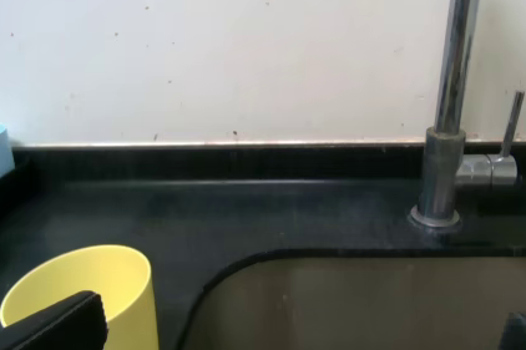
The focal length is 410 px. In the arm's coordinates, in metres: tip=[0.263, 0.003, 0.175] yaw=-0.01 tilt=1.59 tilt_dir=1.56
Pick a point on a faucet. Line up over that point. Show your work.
Faucet: at (451, 170)
Where the gripper would land: below the picture
Gap right in the picture ≈ 0.140 m
Gap up in the picture ≈ 0.300 m
Picture right, in the arm's axes = (cos(yaw), sin(yaw)) = (cos(-0.01), sin(-0.01)) = (1.000, -0.010)
Picture up, in the arm's axes = (-sin(yaw), cos(yaw)) = (0.010, 1.000)
Move = gap right × picture right + gap up × picture up = 0.140 × (1.000, -0.010) + 0.300 × (0.010, 1.000) = (0.143, 0.299) m
Target = tip + move = (0.263, 0.003) + (0.143, 0.299) = (0.406, 0.302) m
Length of the move = √(0.143² + 0.299²) = 0.331 m
Lined up before the move (within 0.02 m)? 0.331 ≥ 0.02, so no
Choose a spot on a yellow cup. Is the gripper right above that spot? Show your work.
Yellow cup: at (106, 269)
Where the gripper would land: below the picture
Gap right in the picture ≈ -0.136 m
Gap up in the picture ≈ 0.133 m
Picture right, in the arm's axes = (cos(yaw), sin(yaw)) = (cos(-0.01), sin(-0.01)) = (1.000, -0.010)
Picture up, in the arm's axes = (-sin(yaw), cos(yaw)) = (0.010, 1.000)
Move = gap right × picture right + gap up × picture up = -0.136 × (1.000, -0.010) + 0.133 × (0.010, 1.000) = (-0.135, 0.134) m
Target = tip + move = (0.263, 0.003) + (-0.135, 0.134) = (0.128, 0.137) m
Length of the move = √((-0.135)² + 0.134²) = 0.190 m
Lined up (within 0.02 m)? 0.190 ≥ 0.02, so no
